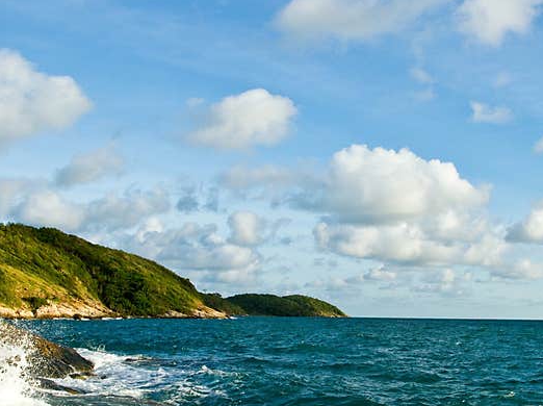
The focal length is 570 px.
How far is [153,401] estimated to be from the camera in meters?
31.0

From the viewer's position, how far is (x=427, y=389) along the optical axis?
34068 millimetres

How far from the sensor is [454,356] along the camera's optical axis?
59.0 meters

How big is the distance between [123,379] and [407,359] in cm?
2874

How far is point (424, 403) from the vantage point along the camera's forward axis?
96.0ft

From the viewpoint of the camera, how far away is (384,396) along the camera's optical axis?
3199 centimetres

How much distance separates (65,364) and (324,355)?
94.0ft

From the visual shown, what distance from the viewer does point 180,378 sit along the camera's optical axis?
41.3 m

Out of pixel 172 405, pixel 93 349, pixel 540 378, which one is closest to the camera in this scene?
pixel 172 405

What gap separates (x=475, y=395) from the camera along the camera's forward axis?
31.3 metres

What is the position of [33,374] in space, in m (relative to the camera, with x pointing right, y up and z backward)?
(-13.73, -10.11, -34.23)

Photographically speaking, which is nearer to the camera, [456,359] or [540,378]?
[540,378]

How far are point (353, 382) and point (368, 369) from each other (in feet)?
29.6

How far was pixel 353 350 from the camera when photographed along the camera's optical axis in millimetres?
67855

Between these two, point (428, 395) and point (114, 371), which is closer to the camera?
point (428, 395)

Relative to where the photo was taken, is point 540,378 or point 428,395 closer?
point 428,395

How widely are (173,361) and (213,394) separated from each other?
20218mm

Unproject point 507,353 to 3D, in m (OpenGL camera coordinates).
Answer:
(27.83, -17.84, -63.33)

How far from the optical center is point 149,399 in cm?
3158

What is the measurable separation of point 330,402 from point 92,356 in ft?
104

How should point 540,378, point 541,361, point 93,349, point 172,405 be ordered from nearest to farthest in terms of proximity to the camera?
point 172,405, point 540,378, point 541,361, point 93,349

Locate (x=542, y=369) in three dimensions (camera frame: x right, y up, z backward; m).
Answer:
(23.36, -14.36, -45.74)

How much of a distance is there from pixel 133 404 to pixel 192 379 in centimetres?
1158
